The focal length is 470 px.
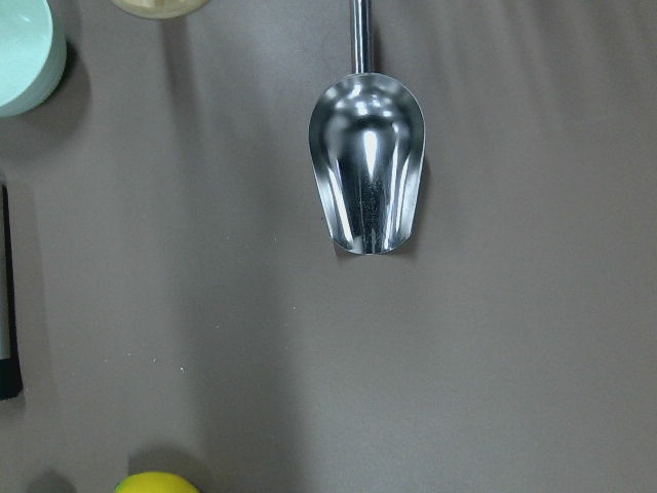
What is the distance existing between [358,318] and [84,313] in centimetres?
25.2

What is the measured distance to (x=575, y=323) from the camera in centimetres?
39.8

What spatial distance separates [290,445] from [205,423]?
0.251ft

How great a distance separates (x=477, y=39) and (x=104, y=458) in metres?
0.503

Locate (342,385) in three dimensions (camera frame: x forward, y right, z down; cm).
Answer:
(41.0, 1.1, 12.2)

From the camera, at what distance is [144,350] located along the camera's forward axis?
1.405ft

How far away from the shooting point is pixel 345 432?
40.6 centimetres

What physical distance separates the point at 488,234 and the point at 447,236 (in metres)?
0.035

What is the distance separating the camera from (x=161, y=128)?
44.8cm

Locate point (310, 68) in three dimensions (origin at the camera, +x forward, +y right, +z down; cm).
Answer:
(44.1, -1.8, -16.4)

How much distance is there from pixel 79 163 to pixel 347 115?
0.261 metres

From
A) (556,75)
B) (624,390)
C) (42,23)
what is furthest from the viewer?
(42,23)

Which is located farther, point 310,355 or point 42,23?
point 42,23

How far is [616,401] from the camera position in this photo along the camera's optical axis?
390 millimetres

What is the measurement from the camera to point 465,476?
394mm

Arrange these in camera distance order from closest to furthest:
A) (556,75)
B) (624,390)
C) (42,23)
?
(624,390) < (556,75) < (42,23)

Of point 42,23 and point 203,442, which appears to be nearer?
point 203,442

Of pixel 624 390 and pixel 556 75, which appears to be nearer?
pixel 624 390

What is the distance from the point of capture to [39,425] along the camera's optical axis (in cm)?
42.9

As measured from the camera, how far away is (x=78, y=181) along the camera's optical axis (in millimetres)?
450

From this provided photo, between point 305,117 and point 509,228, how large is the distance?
0.207 meters

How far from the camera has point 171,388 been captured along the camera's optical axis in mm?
423

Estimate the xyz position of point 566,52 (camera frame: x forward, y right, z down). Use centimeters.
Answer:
(42.1, 21.0, -17.1)
